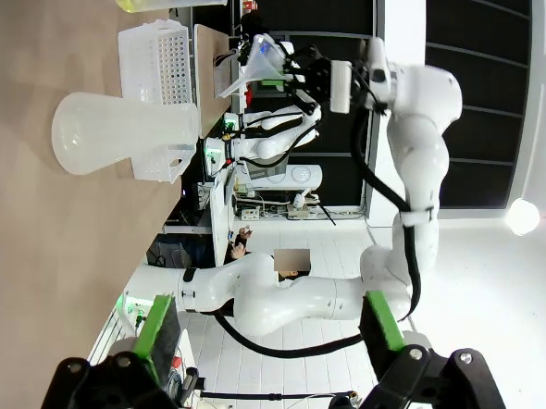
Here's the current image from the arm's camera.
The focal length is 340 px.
Question: distance camera the flask at 124,132
I need it in m. No need to be exact.
Answer: 0.3 m

Question: depth from camera for the spot at pixel 228,179
I need it in m. No need to be exact.
Answer: 2.4 m

Question: i need the depth for the spot at pixel 215,396
I need it in m. No need to be exact.
Answer: 1.3 m

Question: how far is the spot at pixel 215,396 from the flask at 124,132 in real life
I need it in m. No need to be exact.
Answer: 1.4 m

Question: I want to know how far the spot at pixel 348,30 is from the camera. I need it in m. No need to be exact.
Answer: 3.8 m

Question: Depth reading at the spot at pixel 471,282? I need it in m. No need to be exact.
Answer: 3.7 m

Question: camera to the spot at pixel 468,251 distance pls
I need it in m. No need to be exact.
Answer: 4.3 m

Question: How far is the spot at pixel 321,261 from the spot at pixel 471,257? I need it in m. No need to be exact.
Answer: 2.2 m

